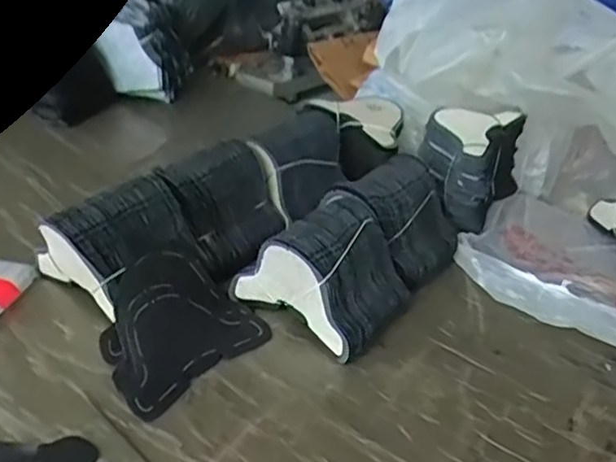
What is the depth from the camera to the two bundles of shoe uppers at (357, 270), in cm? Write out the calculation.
Opposite edges: (415, 156), (268, 304)
Physical span across the view ≈ 20.5 cm
Span in pixels = √((415 − 268)² + (304 − 156)²) = 209 px
Focal length ≈ 610 px
Depth = focal length × physical span ÷ span in pixels = 610 × 20.5 ÷ 209 = 59.8 cm
